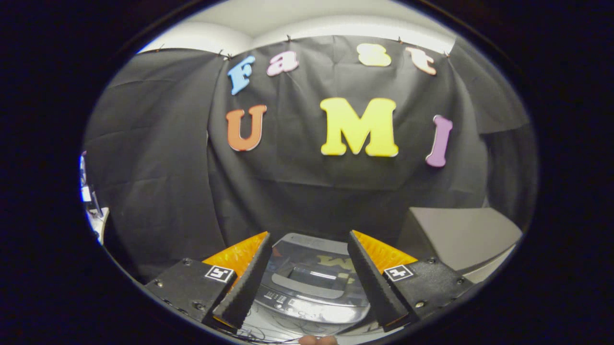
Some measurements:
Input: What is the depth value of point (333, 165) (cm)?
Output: Depth: 47.2 centimetres.
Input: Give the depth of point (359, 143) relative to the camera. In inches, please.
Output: Estimated at 16.8 inches.
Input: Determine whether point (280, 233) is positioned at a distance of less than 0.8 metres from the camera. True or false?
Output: True
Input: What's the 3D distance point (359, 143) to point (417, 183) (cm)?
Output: About 23.7 centimetres.
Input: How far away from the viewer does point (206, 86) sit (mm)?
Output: Estimated at 456 millimetres.
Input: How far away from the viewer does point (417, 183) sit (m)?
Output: Somewhere near 0.405 metres.
